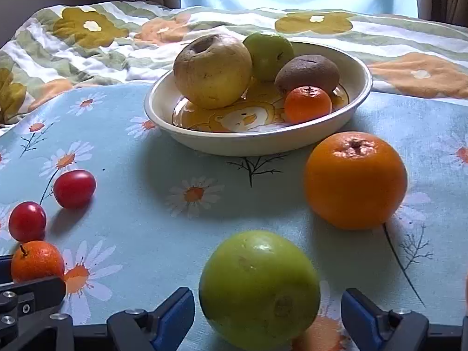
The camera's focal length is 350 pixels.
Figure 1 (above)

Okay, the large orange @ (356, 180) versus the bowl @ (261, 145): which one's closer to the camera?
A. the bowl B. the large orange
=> B
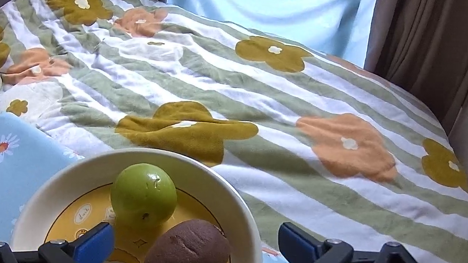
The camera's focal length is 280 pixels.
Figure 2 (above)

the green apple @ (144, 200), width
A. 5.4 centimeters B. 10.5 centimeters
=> A
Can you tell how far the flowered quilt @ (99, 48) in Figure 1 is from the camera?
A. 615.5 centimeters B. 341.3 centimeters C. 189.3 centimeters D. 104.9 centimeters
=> D
